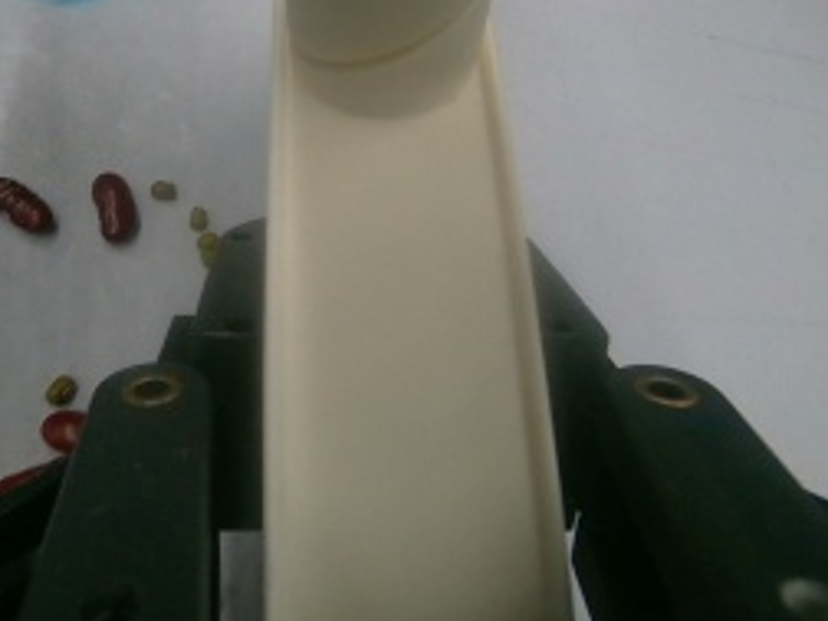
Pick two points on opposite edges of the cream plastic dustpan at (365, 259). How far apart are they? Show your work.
True size ≈ 3.0 cm
Edge pixels: (267, 259), (527, 259)
Size in the image = 527 - 267 = 260 px
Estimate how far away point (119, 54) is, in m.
0.176
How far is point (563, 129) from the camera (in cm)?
21.3
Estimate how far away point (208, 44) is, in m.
0.186
